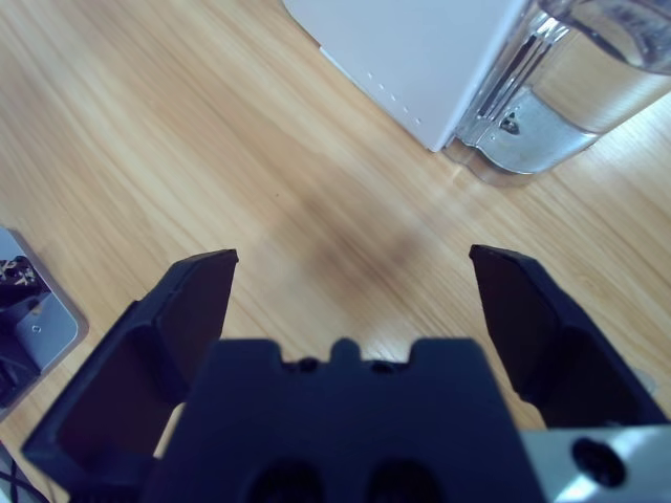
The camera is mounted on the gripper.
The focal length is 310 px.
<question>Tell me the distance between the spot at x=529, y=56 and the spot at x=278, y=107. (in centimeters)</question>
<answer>17.0cm</answer>
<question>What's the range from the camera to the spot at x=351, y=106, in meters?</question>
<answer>0.239m</answer>
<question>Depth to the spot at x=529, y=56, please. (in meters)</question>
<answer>0.142m</answer>
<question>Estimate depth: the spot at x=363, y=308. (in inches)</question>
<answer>8.7in</answer>
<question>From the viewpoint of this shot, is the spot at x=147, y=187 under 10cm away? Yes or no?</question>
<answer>no</answer>
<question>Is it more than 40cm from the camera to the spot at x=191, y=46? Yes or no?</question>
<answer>no</answer>
